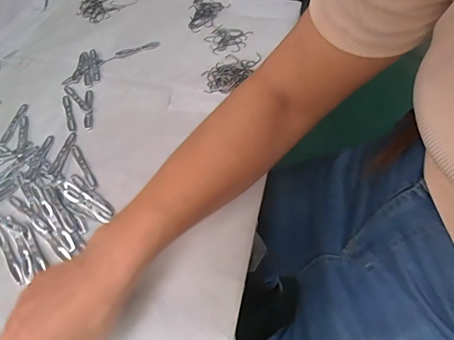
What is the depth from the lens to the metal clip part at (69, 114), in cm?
48.8
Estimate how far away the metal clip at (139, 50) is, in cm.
55.6
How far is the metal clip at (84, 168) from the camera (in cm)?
42.6
